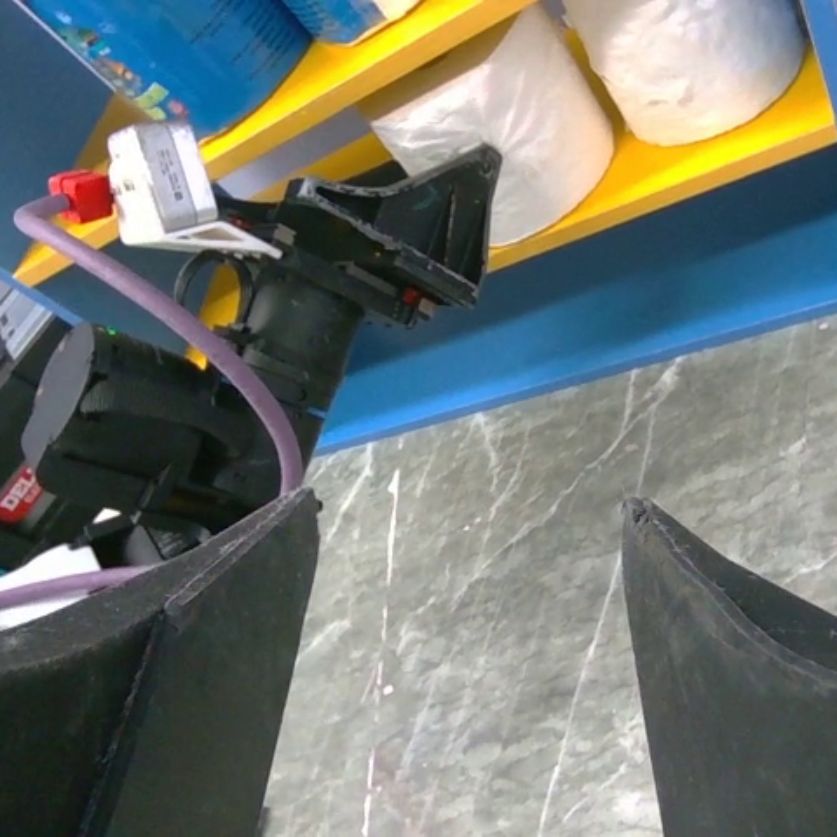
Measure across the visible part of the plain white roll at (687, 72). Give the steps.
True size: about 10.0 cm
Edges: (597, 72), (797, 72)
Size in the image = 797 - 597 = 200 px
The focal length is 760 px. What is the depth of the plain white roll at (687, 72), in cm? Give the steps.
Depth = focal length * true size / size in the image = 760 * 10.0 / 200 = 38.0 cm
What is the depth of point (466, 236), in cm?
37.6
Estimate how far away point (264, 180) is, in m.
0.689
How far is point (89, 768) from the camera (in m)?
0.067
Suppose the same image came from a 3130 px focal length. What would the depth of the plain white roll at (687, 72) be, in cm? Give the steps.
Depth = focal length * true size / size in the image = 3130 * 10.0 / 200 = 156.5 cm
